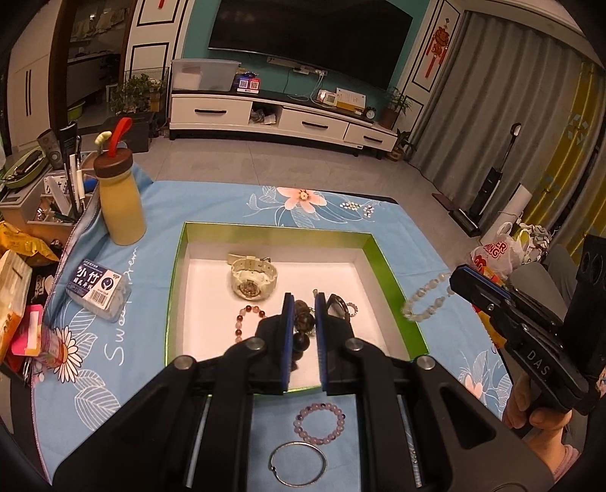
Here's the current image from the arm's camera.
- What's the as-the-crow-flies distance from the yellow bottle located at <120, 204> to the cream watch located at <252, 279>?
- 8.7 inches.
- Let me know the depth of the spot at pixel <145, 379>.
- 7.1 inches.
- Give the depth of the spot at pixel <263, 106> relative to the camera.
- 64.0 inches.
